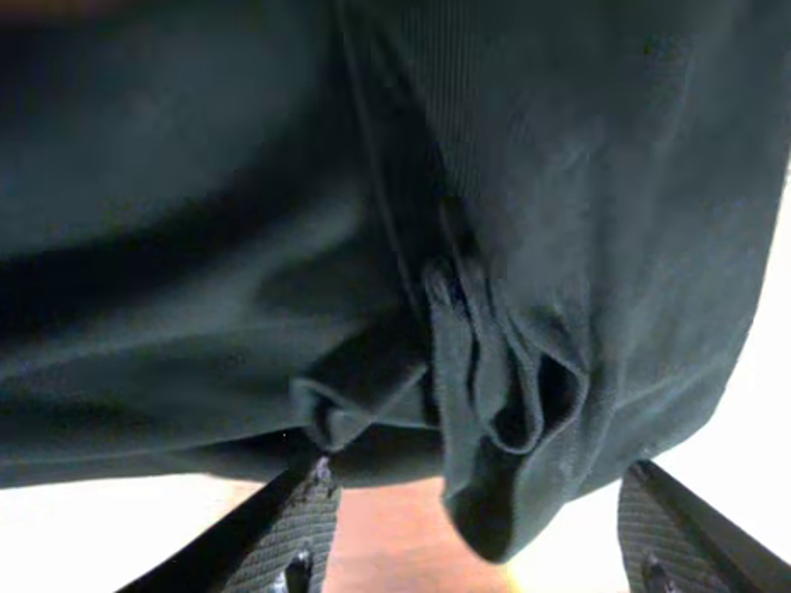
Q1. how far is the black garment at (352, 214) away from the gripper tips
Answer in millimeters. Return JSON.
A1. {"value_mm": 88}

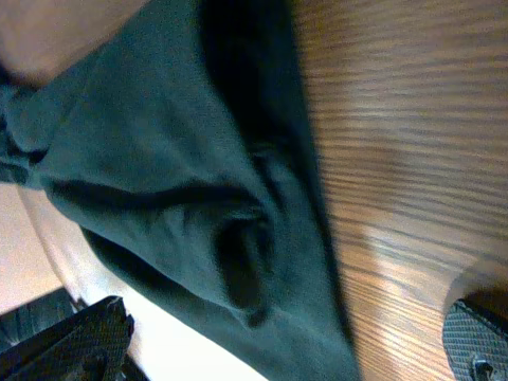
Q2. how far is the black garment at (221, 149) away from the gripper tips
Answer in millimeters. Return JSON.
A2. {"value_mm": 67}

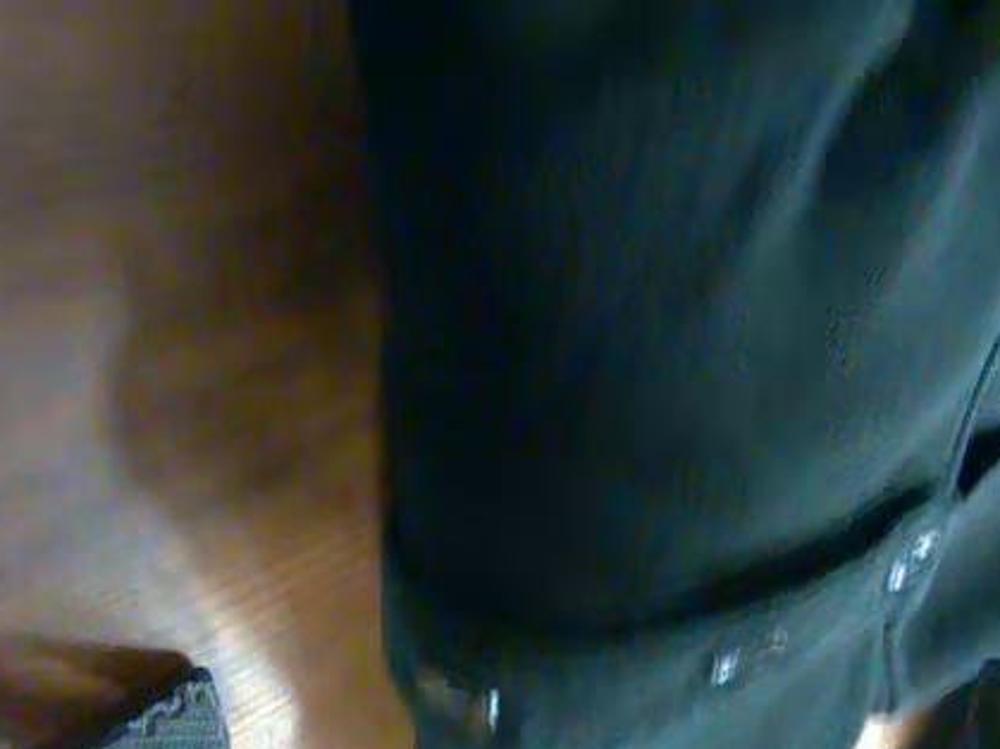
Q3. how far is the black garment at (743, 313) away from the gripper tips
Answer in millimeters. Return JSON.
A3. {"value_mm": 51}

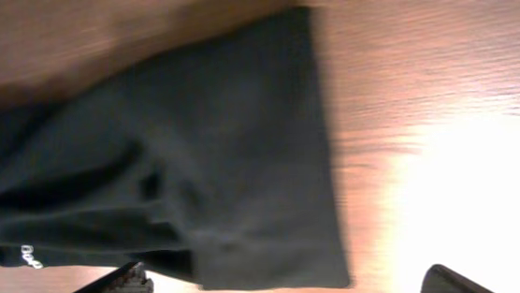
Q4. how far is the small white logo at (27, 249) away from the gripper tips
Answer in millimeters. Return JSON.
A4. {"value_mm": 307}

